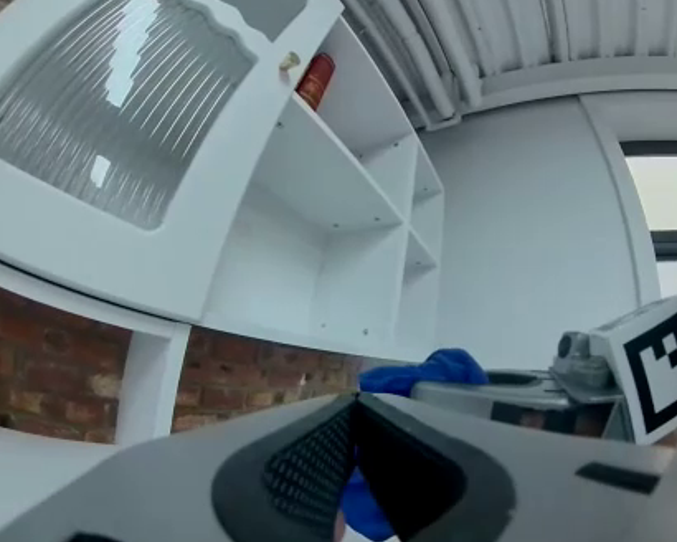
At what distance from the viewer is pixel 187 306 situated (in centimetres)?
19.9

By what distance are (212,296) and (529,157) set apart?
1.483 meters

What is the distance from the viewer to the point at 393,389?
168 mm

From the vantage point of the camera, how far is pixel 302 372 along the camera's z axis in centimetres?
72.5

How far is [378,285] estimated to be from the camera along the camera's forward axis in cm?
56.8

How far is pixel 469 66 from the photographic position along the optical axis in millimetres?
868

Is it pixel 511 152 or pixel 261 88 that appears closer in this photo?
pixel 261 88

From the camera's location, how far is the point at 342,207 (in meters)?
0.578

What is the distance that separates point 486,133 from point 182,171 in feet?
5.262

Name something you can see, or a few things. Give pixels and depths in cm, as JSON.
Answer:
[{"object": "cloth", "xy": [423, 374], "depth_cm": 16.9}]

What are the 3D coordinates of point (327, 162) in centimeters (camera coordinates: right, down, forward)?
(-2.1, -19.9, 43.8)

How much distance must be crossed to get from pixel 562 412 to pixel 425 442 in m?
0.099

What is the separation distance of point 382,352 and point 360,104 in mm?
639

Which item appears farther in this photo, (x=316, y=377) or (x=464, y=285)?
(x=464, y=285)

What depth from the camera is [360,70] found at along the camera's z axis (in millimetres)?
514

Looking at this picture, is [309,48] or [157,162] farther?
[309,48]

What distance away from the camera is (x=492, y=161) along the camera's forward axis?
1136mm

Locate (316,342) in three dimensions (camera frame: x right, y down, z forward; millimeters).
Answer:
(-33, 105, 355)
